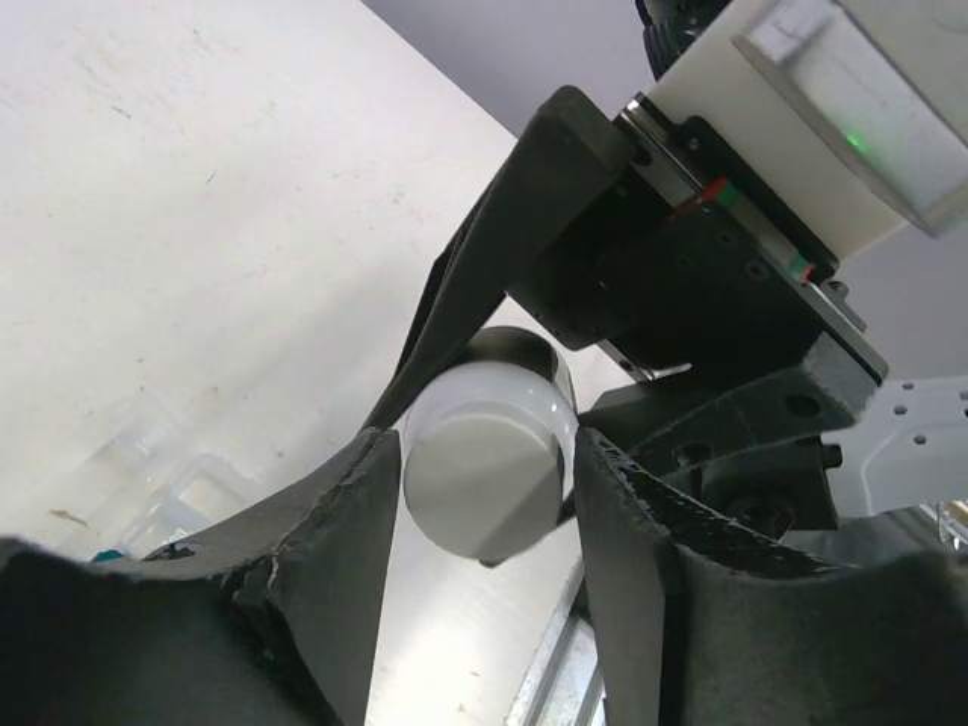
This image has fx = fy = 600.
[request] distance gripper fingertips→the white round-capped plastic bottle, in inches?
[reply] 0.6 inches.
